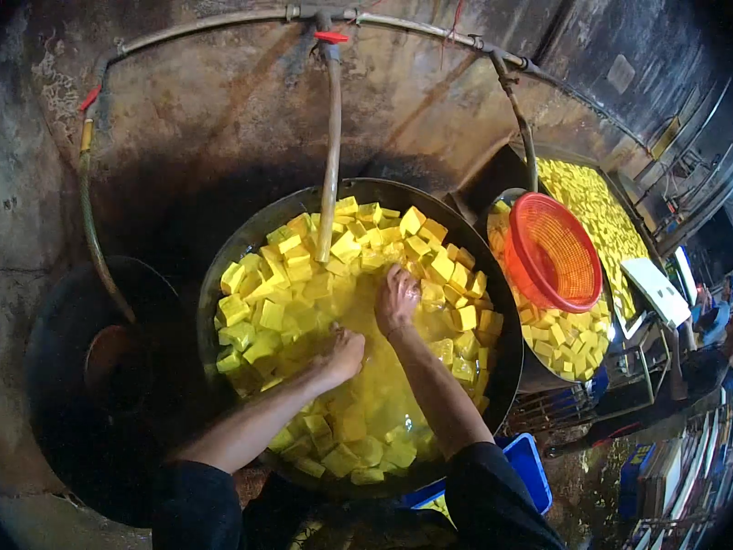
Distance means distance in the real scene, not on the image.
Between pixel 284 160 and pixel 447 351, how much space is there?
829 millimetres

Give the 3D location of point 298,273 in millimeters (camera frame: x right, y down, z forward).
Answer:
(-131, -3, 532)

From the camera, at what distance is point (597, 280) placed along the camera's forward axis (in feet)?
1.773

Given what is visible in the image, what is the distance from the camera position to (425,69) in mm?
743

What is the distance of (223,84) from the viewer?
0.585 m

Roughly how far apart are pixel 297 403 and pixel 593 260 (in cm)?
73.7

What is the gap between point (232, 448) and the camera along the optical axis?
0.237 metres

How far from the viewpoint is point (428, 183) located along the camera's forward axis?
132.5 centimetres

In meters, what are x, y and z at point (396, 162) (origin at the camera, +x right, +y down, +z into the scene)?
(0.128, -0.477, 1.129)

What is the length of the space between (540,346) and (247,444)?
60.6 cm

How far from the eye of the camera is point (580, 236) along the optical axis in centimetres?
58.6

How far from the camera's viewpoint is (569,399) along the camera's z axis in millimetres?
1162

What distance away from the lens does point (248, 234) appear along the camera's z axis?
0.487m

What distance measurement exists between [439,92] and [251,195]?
80.2cm

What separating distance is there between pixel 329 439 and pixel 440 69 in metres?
1.071

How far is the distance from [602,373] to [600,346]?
1078mm

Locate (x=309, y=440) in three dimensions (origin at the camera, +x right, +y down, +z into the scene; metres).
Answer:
(-0.092, 0.274, 0.404)

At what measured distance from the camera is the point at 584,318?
1.999 feet
